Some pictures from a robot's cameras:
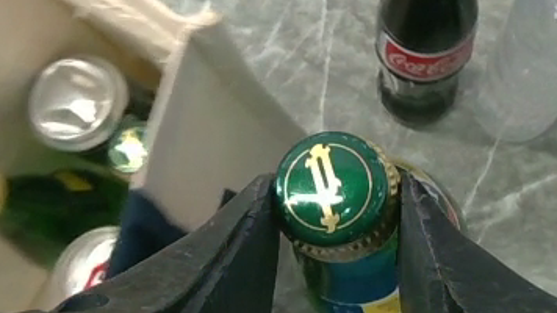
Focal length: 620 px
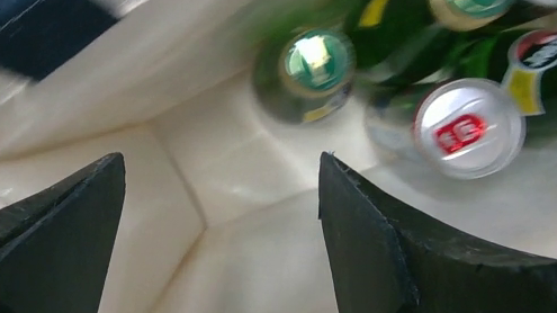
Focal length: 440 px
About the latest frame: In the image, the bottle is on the right.
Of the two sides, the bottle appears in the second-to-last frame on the right.
